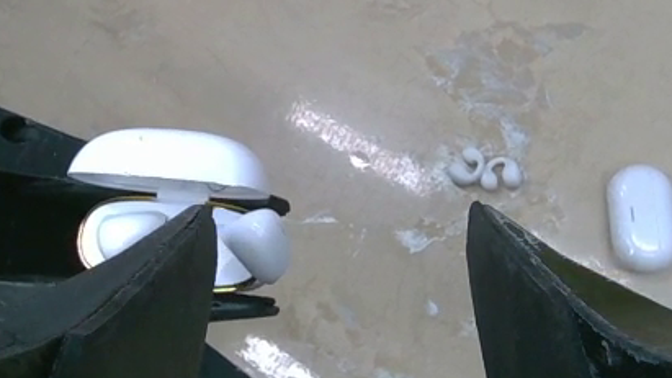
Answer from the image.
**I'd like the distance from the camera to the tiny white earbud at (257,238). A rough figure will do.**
6 inches

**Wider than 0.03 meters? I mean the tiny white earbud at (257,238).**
no

